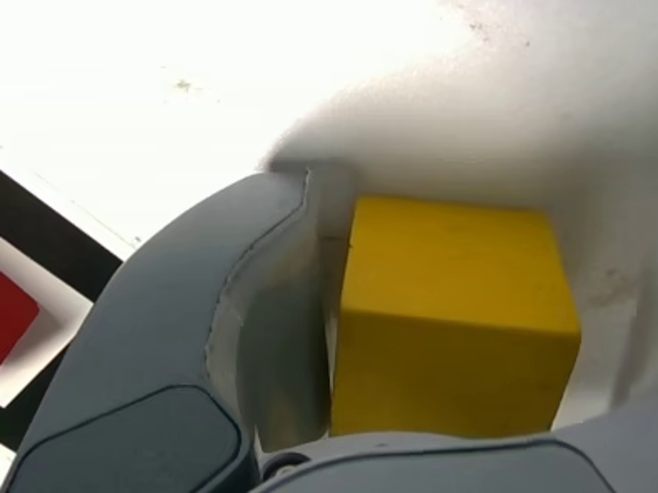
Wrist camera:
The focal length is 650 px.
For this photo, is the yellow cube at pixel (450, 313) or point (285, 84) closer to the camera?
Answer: The yellow cube at pixel (450, 313).
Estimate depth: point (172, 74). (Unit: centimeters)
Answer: 13.1 centimeters.
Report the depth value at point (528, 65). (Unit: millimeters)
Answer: 122 millimeters.
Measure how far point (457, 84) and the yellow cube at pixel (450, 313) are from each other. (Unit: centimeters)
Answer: 4.6 centimeters.
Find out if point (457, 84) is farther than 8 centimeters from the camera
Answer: Yes.
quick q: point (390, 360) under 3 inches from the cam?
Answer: No.
